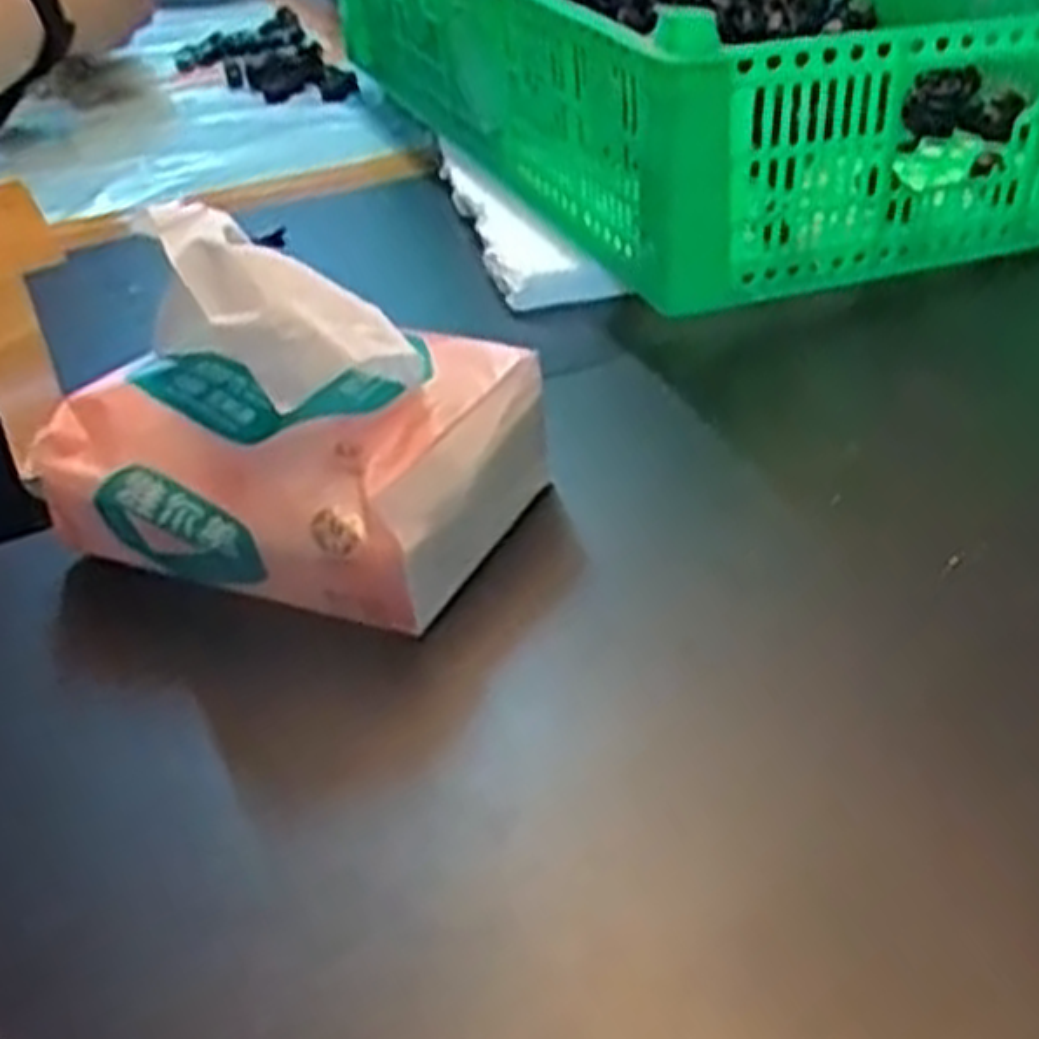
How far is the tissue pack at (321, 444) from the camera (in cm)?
42.3
